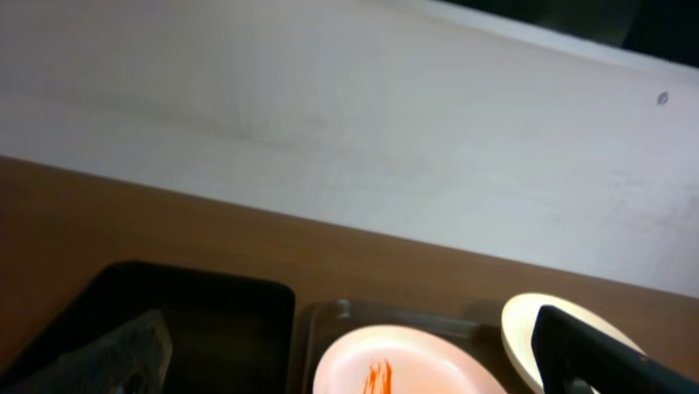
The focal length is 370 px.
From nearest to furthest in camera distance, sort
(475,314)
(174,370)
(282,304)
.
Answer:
(174,370)
(282,304)
(475,314)

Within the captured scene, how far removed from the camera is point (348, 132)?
0.604m

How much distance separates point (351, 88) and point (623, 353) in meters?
0.551

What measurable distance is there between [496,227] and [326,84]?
391 millimetres

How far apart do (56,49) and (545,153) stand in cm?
79.0

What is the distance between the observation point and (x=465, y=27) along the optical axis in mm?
547

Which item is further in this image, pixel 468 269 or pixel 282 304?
pixel 468 269

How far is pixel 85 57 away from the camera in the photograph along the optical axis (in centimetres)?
56.2

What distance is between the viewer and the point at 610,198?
0.647 meters

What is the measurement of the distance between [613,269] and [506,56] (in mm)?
467

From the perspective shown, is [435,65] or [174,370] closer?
[174,370]

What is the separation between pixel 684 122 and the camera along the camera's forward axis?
59.7 centimetres

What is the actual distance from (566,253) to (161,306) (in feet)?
2.221

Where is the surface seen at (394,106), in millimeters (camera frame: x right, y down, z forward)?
(72, -144, 588)

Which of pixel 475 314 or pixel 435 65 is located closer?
pixel 475 314

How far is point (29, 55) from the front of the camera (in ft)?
1.840

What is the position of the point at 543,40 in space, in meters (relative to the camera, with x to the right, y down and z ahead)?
(0.295, -0.238, 0.553)

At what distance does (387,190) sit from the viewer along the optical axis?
0.640 m

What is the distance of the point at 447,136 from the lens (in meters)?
0.606

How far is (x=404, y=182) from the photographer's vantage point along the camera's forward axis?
2.084 feet

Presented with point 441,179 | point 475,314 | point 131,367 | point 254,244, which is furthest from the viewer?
point 441,179

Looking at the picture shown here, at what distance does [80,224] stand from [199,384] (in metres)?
0.314

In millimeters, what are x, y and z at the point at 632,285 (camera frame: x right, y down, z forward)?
(551, 172, 704)
